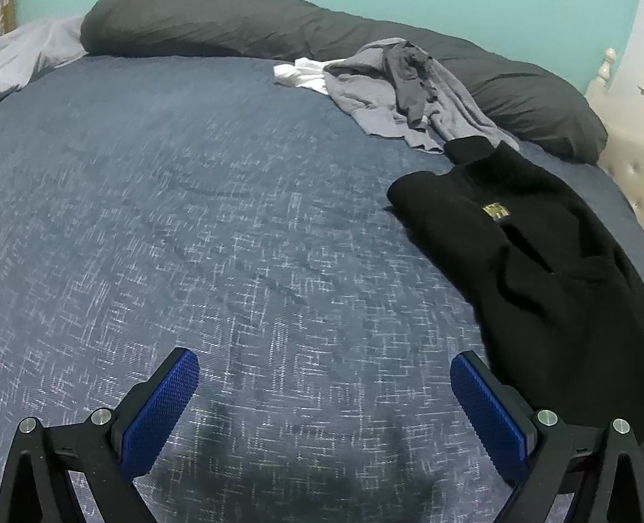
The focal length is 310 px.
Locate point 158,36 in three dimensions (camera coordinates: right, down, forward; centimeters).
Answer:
(-42.3, -57.7, 55.2)

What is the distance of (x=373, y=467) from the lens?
0.162 meters

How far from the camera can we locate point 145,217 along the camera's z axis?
244mm

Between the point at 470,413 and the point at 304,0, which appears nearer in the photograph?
the point at 470,413

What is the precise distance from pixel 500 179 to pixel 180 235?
36.1 centimetres

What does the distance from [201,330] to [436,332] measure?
18.1 centimetres

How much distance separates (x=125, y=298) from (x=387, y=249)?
230mm

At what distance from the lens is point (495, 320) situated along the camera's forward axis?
0.764ft

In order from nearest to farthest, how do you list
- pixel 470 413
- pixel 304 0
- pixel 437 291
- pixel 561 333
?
1. pixel 470 413
2. pixel 561 333
3. pixel 437 291
4. pixel 304 0

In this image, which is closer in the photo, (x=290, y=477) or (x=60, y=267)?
(x=290, y=477)

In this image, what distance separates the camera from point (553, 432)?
0.057 meters

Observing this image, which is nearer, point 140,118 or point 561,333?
point 561,333

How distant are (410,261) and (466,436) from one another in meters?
0.166

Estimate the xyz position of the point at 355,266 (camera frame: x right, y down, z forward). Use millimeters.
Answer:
(28, 4, 264)

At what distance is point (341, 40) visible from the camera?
63.1cm

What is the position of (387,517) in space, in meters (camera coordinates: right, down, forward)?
(0.040, 0.159, 0.139)

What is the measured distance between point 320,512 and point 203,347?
12.9 cm

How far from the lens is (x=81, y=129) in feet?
1.068

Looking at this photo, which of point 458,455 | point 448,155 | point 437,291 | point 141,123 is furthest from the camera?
point 448,155

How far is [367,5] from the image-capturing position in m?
0.731

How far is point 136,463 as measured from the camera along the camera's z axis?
56 mm

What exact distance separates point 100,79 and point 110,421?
755 mm

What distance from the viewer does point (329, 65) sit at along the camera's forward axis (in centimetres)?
60.3
